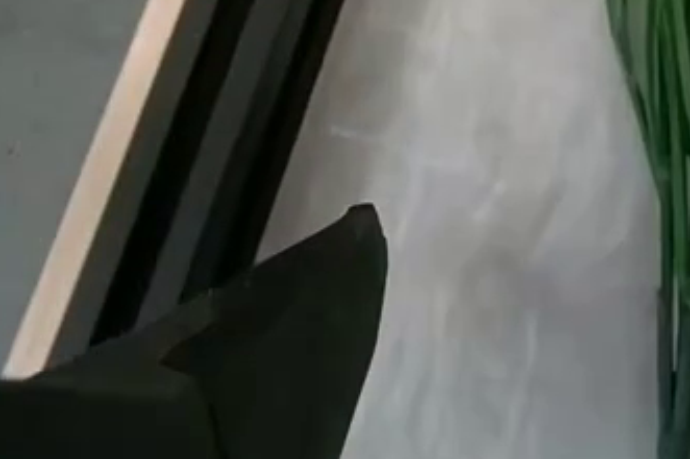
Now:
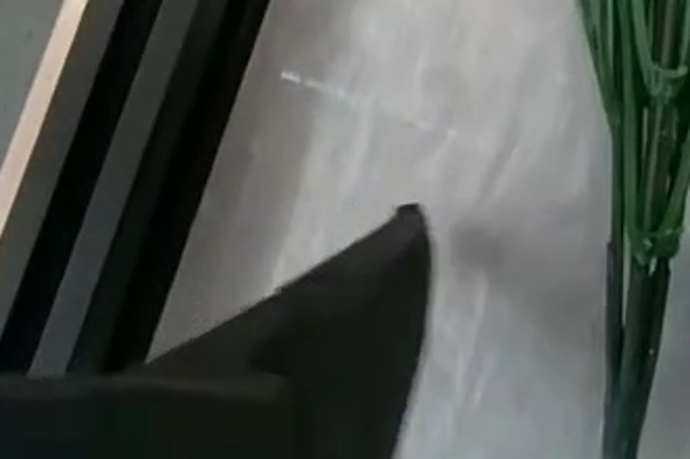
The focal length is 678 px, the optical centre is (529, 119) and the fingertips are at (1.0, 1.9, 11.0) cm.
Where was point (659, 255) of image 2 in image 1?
out of view
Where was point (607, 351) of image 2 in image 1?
[660, 392]
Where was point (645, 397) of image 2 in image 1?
out of view
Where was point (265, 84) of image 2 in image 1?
[318, 144]
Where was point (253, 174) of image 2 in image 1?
[306, 221]
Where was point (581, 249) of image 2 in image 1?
[627, 289]
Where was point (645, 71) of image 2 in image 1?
out of view
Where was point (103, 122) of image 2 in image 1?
[178, 167]
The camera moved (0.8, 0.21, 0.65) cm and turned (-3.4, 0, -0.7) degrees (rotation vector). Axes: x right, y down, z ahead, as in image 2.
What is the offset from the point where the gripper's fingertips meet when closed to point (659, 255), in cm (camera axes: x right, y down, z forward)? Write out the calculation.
Match in image 1: out of view, so can't triangulate
Depth ≈ 9.4 cm
Right of the camera = (x − centre x) × depth / focal length = (659 − 529) × 9.4 / 678 = 1.8 cm
Down from the camera = (y − centre y) × depth / focal length = (255 − 119) × 9.4 / 678 = 1.9 cm
From the fingertips = (right, down, depth) − fingertips = (1.8, 1.9, 9.4) − (1.0, 1.9, 11.0) = (0.8, 0.0, -1.6) cm
Between the fingers? yes
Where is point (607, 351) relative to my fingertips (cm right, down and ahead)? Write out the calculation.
Match in image 1: (660, 392)
Lens distortion: small
Corrected for the turn = (660, 392) rotated by (3.4, 0, 0.7) degrees = (654, 348)
Disparity in x = 654 − 607 = 47 px
Pixels from centre = 654 − 529 = 125 px
Depth = (focal length × move right − pixels from centre × move ahead) / disparity = (678 × 0.8 − 125 × 0.65) / 47 = (542.4 − 81.25) / 47 = 461.15 / 47 = 9.8 cm
Right of the camera = (x − centre x) × depth / focal length = (607 − 529) × 9.8 / 678 = 1.1 cm
Down from the camera = (y − centre y) × depth / focal length = (351 − 119) × 9.8 / 678 = 3.4 cm
From the fingertips = (right, down, depth) − fingertips = (1.1, 3.4, 9.8) − (1.0, 1.9, 11.0) = (0.1, 1.5, -1.2) cm
Between the fingers? yes
